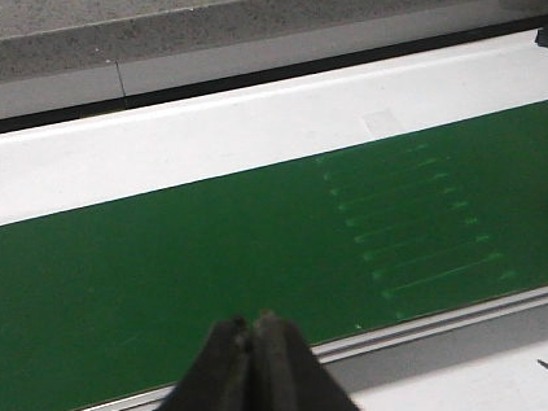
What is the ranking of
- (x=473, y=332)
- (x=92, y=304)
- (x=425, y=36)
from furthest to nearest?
(x=425, y=36) → (x=473, y=332) → (x=92, y=304)

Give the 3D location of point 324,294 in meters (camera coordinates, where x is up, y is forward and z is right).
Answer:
(-0.053, 0.377, 0.030)

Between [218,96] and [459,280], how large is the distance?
328 millimetres

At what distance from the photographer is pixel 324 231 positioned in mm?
410

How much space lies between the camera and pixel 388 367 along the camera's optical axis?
42.2 centimetres

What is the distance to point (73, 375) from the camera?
347mm

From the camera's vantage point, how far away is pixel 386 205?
0.423 meters

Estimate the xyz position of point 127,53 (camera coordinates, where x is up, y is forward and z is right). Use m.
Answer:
(0.135, 0.564, -0.130)

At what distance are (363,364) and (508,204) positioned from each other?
0.463ft

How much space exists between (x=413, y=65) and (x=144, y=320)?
40.6 cm

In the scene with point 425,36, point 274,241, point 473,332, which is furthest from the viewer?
point 425,36

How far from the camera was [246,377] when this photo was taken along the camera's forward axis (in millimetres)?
103

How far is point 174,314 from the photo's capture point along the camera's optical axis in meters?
0.371

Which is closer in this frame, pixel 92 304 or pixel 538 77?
pixel 92 304

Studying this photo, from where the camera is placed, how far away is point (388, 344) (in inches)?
14.69

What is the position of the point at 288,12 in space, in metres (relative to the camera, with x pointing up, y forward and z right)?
(0.173, 0.576, 0.013)

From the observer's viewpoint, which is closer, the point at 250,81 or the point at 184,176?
the point at 184,176

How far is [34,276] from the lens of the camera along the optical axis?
0.394 meters

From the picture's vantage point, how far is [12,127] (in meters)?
0.596

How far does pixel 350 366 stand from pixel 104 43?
1.119 feet

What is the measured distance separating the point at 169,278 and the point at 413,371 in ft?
0.562

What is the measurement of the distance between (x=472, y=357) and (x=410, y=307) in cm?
8.7

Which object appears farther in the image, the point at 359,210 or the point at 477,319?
the point at 359,210
